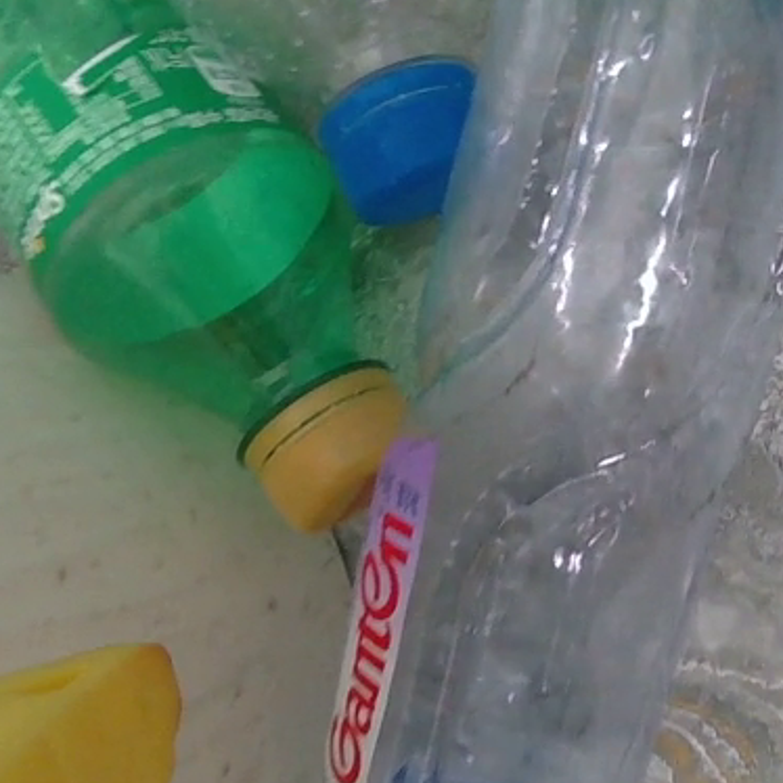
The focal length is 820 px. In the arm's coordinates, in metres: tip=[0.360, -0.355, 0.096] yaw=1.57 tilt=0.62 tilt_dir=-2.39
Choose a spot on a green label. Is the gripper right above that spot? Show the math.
Green label: pixel (53, 143)
Going straight down, the gripper lands at: (624, 614)
Error right in the picture ≈ -0.093 m
Error up in the picture ≈ 0.076 m
Picture right, in the arm's axes = (cos(yaw), sin(yaw)) = (cos(1.57), sin(1.57)) = (0.001, 1.000)
Picture up, in the arm's axes = (-sin(yaw), cos(yaw)) = (-1.000, 0.001)
Move = error right * picture right + error up * picture up = -0.093 * (0.001, 1.000) + 0.076 * (-1.000, 0.001) = (-0.076, -0.093) m
New position = tip + move = (0.360, -0.355) + (-0.076, -0.093) = (0.284, -0.448) m
Distance to move = sqrt((-0.076)^2 + (-0.093)^2) = 0.120 m
Lined up (within 0.02 m)? 0.120 >= 0.02, so no
